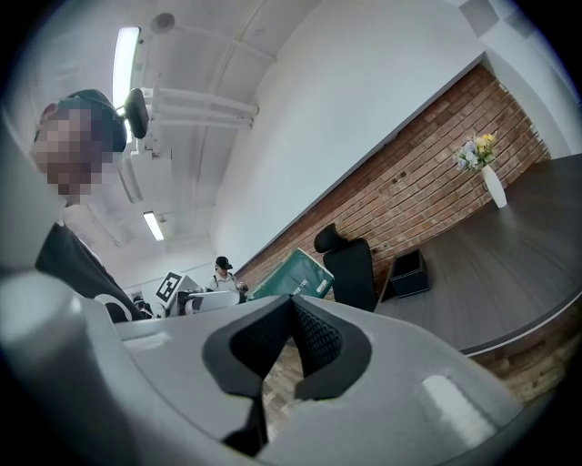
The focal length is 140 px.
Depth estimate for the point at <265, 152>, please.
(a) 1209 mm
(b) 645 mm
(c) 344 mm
(a)
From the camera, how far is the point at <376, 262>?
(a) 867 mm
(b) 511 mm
(a)
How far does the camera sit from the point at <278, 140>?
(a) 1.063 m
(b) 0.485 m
(a)
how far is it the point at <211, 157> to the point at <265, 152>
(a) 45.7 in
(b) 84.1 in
(a)
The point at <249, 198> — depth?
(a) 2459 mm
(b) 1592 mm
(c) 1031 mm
(b)
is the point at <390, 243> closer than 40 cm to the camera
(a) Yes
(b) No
(b)
